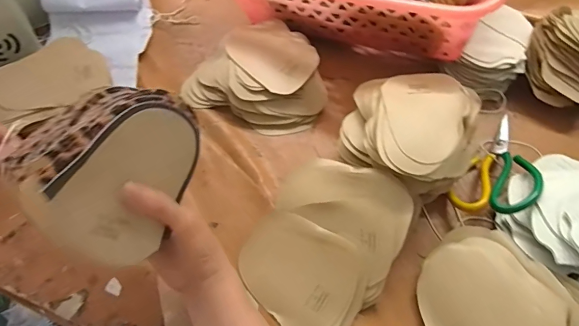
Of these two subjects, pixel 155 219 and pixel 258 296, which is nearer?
pixel 155 219

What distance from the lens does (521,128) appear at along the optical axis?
1.810 ft

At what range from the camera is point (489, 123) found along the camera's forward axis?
550 mm

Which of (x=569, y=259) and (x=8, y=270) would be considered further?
(x=8, y=270)

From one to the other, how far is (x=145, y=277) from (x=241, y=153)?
187 millimetres

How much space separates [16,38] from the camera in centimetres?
58.7

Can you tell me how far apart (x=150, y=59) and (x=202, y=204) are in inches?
10.91

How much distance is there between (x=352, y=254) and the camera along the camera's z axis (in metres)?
0.428

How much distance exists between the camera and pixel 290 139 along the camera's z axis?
55.0 cm

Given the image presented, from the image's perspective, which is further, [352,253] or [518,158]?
[518,158]

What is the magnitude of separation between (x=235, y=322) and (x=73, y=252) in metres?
0.224

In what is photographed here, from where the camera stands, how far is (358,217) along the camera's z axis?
17.02 inches

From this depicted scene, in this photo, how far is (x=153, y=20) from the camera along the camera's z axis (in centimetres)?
67.0

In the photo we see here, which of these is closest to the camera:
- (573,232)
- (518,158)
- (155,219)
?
(155,219)

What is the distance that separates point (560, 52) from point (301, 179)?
40.5 cm

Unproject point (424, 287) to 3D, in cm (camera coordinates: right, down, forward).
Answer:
(15.1, 13.8, 42.5)

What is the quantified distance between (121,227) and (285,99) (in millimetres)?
286

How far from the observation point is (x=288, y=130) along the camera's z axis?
562 mm

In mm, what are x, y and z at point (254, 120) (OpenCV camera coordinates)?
(-47, -59, 559)

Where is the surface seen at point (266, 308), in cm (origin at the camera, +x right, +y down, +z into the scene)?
(-2.4, 15.9, 43.7)

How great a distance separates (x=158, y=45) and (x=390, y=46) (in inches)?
14.39

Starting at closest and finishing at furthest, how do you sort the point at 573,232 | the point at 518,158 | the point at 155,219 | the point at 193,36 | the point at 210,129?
the point at 155,219, the point at 573,232, the point at 518,158, the point at 210,129, the point at 193,36

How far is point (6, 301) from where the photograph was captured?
1.102 metres
